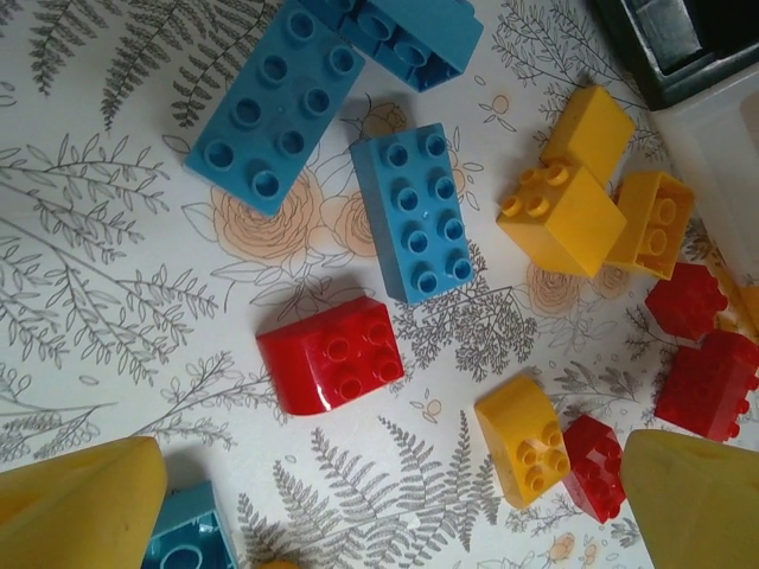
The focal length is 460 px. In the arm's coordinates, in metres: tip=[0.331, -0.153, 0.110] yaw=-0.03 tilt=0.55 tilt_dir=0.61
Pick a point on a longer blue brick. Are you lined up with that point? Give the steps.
Longer blue brick: pixel (275, 106)
Where the gripper would land: (292, 357)
Error right in the picture ≈ -0.004 m
Error up in the picture ≈ 0.085 m
Picture right, in the arm's axes = (cos(yaw), sin(yaw)) = (cos(-0.03), sin(-0.03)) = (1.000, -0.030)
Picture up, in the arm's axes = (-sin(yaw), cos(yaw)) = (0.030, 1.000)
Move = error right × picture right + error up × picture up = -0.004 × (1.000, -0.030) + 0.085 × (0.030, 1.000) = (-0.001, 0.085) m
Goal = tip + move = (0.331, -0.153) + (-0.001, 0.085) = (0.330, -0.068) m
Length of the move = √((-0.001)² + 0.085²) = 0.085 m
Lined up (within 0.02 m)? 0.085 ≥ 0.02, so no
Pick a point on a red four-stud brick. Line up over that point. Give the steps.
Red four-stud brick: pixel (330, 357)
Where the gripper would land: (292, 357)
Error right in the picture ≈ 0.011 m
Error up in the picture ≈ 0.000 m
Picture right, in the arm's axes = (cos(yaw), sin(yaw)) = (cos(-0.03), sin(-0.03)) = (1.000, -0.030)
Picture up, in the arm's axes = (-sin(yaw), cos(yaw)) = (0.030, 1.000)
Move = error right × picture right + error up × picture up = 0.011 × (1.000, -0.030) + 0.000 × (0.030, 1.000) = (0.011, 0.000) m
Goal = tip + move = (0.331, -0.153) + (0.011, 0.000) = (0.342, -0.153) m
Length of the move = √(0.011² + 0.000²) = 0.011 m
Lined up already (within 0.02 m)? 0.011 < 0.02, so yes
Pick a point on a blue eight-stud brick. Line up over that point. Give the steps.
Blue eight-stud brick: pixel (414, 213)
Where the gripper would land: (292, 357)
Error right in the picture ≈ 0.048 m
Error up in the picture ≈ 0.050 m
Picture right, in the arm's axes = (cos(yaw), sin(yaw)) = (cos(-0.03), sin(-0.03)) = (1.000, -0.030)
Picture up, in the arm's axes = (-sin(yaw), cos(yaw)) = (0.030, 1.000)
Move = error right × picture right + error up × picture up = 0.048 × (1.000, -0.030) + 0.050 × (0.030, 1.000) = (0.050, 0.049) m
Goal = tip + move = (0.331, -0.153) + (0.050, 0.049) = (0.381, -0.104) m
Length of the move = √(0.050² + 0.049²) = 0.070 m
Lined up already (within 0.02 m)? 0.070 ≥ 0.02, so no
